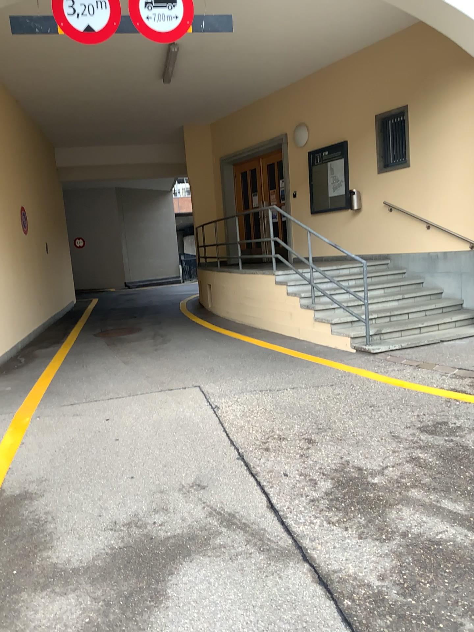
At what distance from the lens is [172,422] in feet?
14.4

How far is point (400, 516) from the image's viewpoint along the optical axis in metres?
2.80

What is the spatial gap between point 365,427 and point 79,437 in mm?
2253

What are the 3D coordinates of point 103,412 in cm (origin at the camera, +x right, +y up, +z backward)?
(-119, -93, -472)

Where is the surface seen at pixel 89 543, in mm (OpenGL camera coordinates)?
(-778, -1239, -2779)

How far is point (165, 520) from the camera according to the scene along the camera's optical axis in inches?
115

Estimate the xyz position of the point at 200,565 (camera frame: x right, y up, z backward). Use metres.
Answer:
(-0.17, -1.23, -2.53)

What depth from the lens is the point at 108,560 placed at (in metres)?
2.62

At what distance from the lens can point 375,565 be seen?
2428mm

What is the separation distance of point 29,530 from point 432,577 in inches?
83.2

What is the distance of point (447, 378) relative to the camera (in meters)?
4.97

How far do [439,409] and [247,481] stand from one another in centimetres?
188

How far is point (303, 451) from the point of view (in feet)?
12.0

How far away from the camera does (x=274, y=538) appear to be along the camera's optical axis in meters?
2.69

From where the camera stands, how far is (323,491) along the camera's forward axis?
10.2ft
